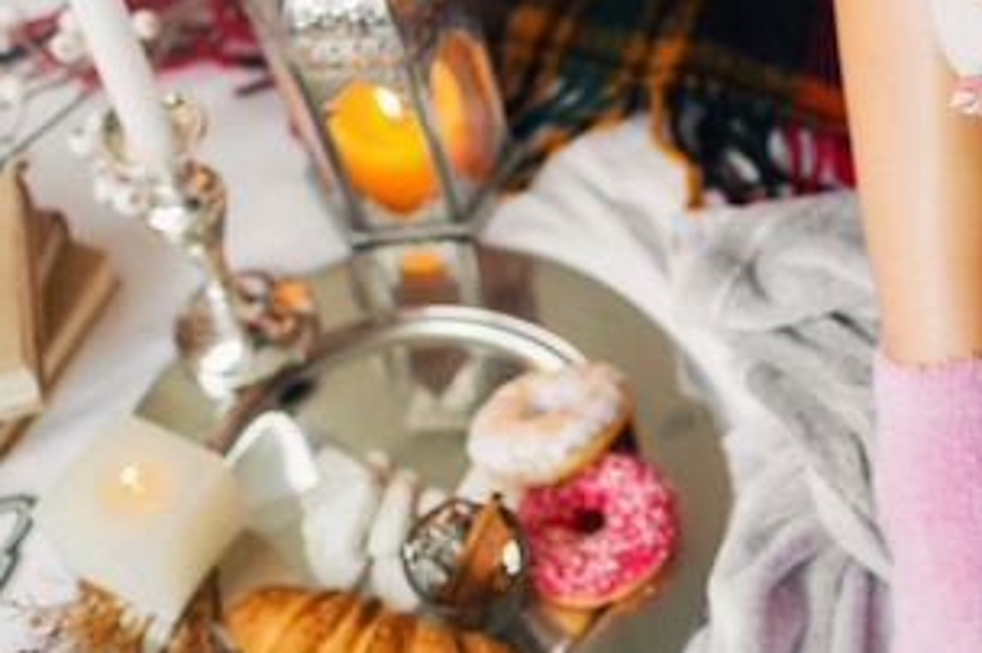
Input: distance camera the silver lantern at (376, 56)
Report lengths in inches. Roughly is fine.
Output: 53
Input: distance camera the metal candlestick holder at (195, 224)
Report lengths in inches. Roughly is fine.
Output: 52
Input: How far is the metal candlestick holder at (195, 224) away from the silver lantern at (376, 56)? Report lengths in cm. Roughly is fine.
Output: 12
